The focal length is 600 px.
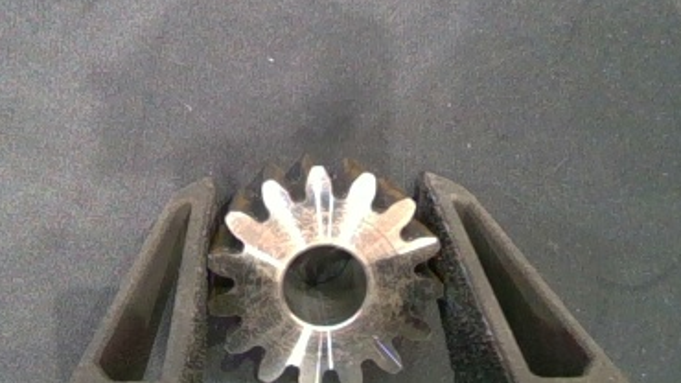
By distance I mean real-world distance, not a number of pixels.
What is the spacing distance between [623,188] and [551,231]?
1.7 centimetres

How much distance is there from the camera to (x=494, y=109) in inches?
4.94

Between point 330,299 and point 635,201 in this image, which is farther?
point 635,201

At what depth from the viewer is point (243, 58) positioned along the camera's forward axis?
11.8 cm

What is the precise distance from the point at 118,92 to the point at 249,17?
0.030m

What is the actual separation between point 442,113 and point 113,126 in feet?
0.217

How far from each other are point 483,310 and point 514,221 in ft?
0.152

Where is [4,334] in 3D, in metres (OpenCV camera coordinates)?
(-0.074, 0.031, 0.122)

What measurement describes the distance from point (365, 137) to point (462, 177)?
2.2 cm

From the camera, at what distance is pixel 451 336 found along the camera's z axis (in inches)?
4.04

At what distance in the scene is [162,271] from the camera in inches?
3.67

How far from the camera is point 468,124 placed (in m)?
0.125

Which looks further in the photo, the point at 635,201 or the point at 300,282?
the point at 635,201

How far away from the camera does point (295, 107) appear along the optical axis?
120mm

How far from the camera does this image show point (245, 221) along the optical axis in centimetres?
10.2

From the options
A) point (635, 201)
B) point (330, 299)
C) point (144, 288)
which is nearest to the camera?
point (144, 288)

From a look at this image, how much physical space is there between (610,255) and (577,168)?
0.020 meters

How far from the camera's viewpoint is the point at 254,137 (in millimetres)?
120

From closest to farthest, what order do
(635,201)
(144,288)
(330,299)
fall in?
1. (144,288)
2. (330,299)
3. (635,201)

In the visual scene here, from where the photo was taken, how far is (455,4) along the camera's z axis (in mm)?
121

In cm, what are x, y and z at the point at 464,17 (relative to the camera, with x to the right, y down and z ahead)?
(2.3, -3.3, 12.2)

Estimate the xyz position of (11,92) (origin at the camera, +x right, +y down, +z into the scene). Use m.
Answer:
(-0.066, -0.020, 0.114)
